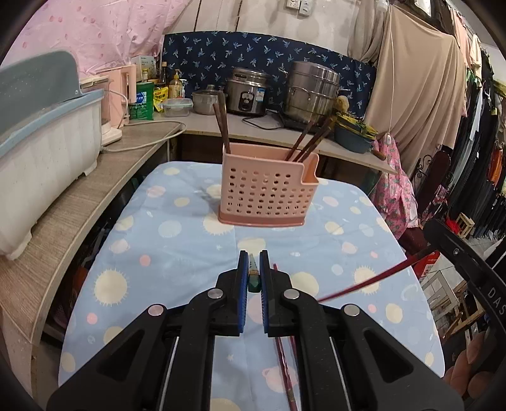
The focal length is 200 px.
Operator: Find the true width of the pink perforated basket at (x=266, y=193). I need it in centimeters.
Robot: 18.0 cm.
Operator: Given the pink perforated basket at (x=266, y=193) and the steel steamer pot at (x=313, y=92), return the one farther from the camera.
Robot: The steel steamer pot.
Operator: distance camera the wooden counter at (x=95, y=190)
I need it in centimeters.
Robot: 29.6 cm.
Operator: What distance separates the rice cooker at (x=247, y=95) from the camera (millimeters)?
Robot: 879 mm.
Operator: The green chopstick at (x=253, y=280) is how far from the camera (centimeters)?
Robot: 10.9 cm.
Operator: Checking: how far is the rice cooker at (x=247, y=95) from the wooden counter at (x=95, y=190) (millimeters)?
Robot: 837 mm.
